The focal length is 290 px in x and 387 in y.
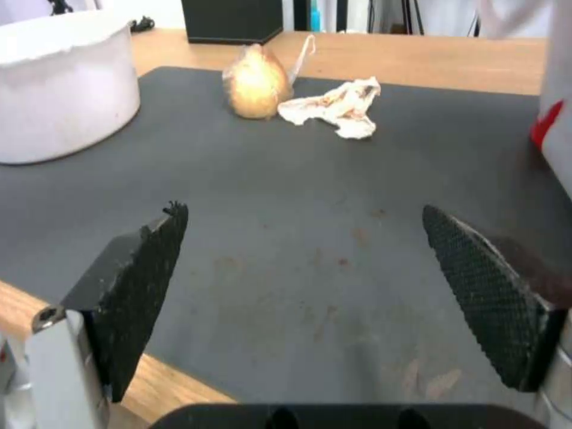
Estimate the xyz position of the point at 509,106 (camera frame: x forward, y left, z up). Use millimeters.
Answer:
(363, -283, 102)

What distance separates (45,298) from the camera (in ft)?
0.74

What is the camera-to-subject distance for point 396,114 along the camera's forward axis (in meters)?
0.37

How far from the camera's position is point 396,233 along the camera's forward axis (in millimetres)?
241

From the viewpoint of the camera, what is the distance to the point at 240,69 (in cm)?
37.8

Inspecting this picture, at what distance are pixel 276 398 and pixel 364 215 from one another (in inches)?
5.61

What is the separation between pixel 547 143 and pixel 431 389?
0.668ft

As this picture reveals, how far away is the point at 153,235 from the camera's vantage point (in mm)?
98

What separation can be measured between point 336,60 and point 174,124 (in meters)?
0.31

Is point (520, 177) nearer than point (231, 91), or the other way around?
point (520, 177)

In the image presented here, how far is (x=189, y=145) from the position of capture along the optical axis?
1.183ft

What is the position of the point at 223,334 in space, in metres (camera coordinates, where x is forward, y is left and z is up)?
(0.195, 0.042, -0.060)

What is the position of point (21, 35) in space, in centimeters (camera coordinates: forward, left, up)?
(43.0, 39.4, 20.0)

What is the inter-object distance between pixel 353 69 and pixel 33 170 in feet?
1.55

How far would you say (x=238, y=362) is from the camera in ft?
0.60

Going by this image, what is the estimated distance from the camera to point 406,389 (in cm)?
16.6

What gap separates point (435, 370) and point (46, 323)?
0.605ft

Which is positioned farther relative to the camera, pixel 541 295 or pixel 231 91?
pixel 231 91

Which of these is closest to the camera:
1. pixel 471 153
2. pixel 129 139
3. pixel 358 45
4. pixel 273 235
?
pixel 273 235

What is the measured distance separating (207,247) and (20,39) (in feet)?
1.42

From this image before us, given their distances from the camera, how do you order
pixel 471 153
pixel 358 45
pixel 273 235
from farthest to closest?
pixel 358 45 > pixel 471 153 > pixel 273 235

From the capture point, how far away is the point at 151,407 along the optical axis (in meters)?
0.17

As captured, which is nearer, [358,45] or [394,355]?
[394,355]
